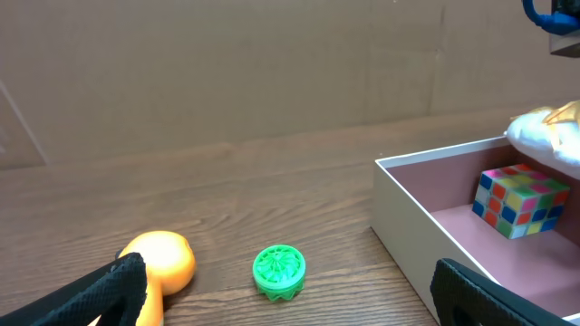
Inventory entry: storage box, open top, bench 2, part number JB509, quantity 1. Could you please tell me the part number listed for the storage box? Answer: JB509
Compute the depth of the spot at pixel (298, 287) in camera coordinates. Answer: 275 millimetres
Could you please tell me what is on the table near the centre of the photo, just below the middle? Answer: A green, round, cap-like object
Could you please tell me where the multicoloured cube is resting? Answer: The multicoloured cube is in the open box on the right.
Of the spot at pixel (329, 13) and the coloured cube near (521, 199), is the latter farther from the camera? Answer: no
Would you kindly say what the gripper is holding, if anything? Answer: The gripper does not appear to be holding anything.
